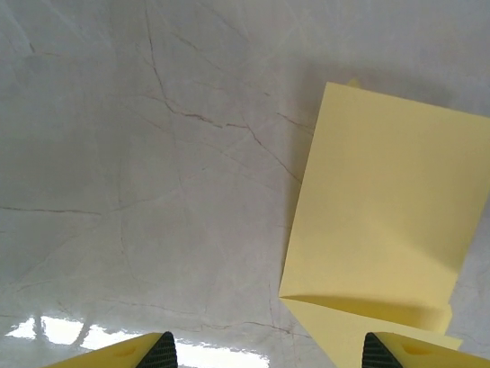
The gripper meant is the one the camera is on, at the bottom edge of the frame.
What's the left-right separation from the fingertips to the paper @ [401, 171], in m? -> right: 0.065 meters
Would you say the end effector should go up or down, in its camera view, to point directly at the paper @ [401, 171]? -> up
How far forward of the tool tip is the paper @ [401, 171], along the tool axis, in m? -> 0.093 meters
